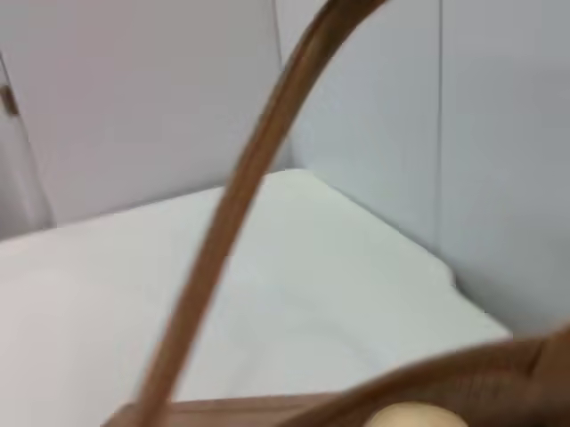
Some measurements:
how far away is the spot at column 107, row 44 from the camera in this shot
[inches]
Approximately 30.4 in
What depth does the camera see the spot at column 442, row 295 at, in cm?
Approximately 54.5 cm
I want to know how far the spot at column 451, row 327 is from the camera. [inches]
Approximately 19.6 in
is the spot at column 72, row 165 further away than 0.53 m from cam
Yes
